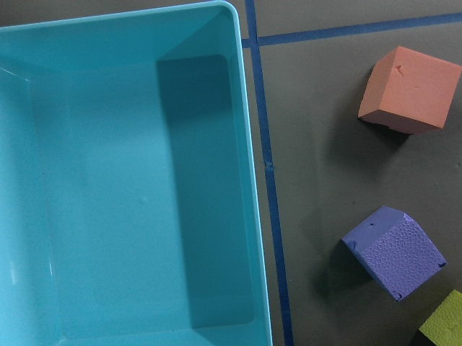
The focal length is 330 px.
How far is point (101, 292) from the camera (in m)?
0.378
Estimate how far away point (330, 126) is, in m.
0.367
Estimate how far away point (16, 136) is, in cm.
34.3
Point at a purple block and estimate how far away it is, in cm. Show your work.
Pixel: (393, 252)
Opposite edges: (368, 272), (422, 228)
Size in the image = sqrt((422 - 368)^2 + (272 - 228)^2) = 70 px
True size: about 6.5 cm
Depth = focal length * true size / size in the image = 330 * 6.5 / 70 = 30.6 cm
